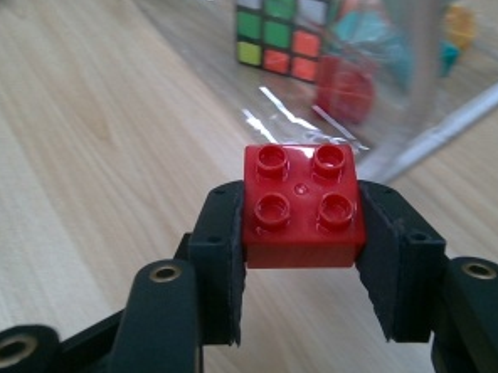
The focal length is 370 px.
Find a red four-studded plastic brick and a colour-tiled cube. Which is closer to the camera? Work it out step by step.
Red four-studded plastic brick: pixel (303, 222), depth ≈ 9.0 cm
Colour-tiled cube: pixel (281, 9), depth ≈ 20.0 cm
Comparison: 9.0 < 20.0
Closer: red four-studded plastic brick
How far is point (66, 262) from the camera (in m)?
0.159
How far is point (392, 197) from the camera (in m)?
0.089
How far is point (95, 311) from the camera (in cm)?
14.8
